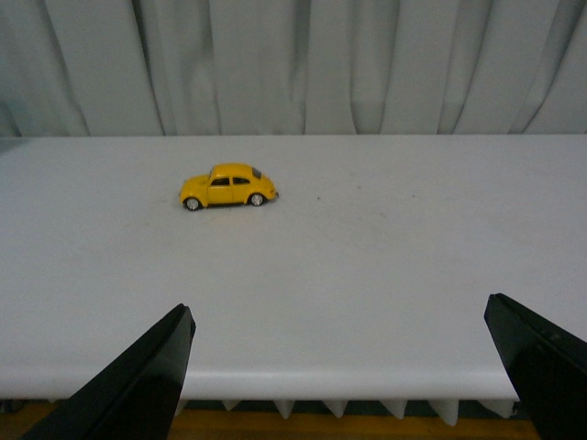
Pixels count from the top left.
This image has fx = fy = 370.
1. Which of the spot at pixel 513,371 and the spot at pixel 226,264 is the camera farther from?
the spot at pixel 226,264
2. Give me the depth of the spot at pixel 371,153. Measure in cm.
roughly 64.6 cm
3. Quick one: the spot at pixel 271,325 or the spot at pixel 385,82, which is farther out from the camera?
the spot at pixel 385,82
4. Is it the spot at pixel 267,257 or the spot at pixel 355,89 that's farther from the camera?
the spot at pixel 355,89
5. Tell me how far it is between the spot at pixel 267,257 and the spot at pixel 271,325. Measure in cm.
roughly 10.1 cm
